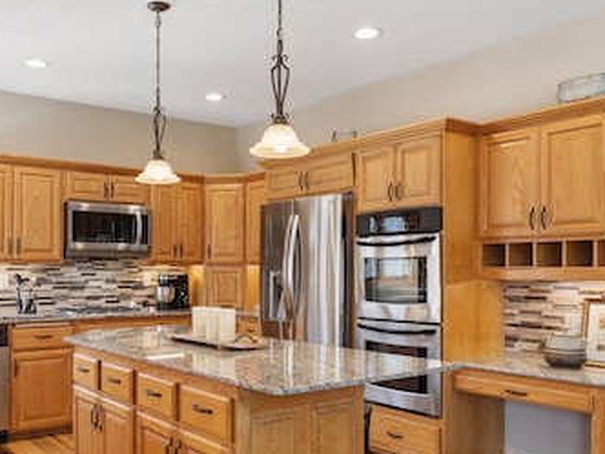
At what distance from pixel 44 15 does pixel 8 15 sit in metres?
0.22

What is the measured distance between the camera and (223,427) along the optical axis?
2246mm

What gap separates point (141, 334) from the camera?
11.3 ft

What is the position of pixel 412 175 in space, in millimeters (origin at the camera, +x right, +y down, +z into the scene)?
(684, -314, 4244)

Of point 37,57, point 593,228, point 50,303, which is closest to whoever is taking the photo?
point 593,228

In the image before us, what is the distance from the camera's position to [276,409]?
7.47 ft

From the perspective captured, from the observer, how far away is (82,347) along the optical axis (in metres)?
3.15

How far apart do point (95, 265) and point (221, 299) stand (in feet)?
4.01

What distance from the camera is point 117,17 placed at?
3.83 m

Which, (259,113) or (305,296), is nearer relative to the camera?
(305,296)

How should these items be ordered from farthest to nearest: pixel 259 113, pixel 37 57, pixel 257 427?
pixel 259 113 > pixel 37 57 > pixel 257 427

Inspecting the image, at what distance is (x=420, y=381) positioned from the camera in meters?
4.09

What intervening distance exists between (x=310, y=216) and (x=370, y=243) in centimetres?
61

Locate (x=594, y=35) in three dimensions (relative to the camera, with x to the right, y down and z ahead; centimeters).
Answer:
(168, -110, 410)

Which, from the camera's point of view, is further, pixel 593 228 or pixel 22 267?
pixel 22 267

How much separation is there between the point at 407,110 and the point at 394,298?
158 cm

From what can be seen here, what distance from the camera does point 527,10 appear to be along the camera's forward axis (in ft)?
13.1

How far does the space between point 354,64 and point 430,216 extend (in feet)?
4.72

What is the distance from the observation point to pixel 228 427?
2222mm

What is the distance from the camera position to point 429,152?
13.7 ft

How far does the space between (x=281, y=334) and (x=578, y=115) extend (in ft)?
8.14

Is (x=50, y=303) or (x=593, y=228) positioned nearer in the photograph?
(x=593, y=228)

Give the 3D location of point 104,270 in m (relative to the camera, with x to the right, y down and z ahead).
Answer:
(-1.84, 0.40, 5.75)
